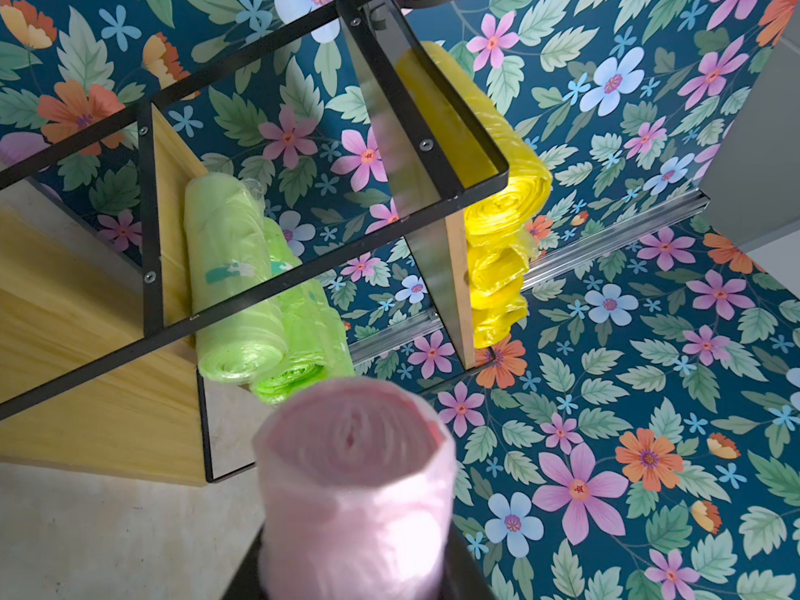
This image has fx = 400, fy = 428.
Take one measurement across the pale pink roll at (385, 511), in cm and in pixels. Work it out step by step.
True size: about 3.0 cm
Edges: (266, 511), (451, 511)
Size in the image = 451 - 266 = 185 px
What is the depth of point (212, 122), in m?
0.457
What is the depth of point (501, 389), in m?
0.783
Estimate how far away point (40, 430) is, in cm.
30.6
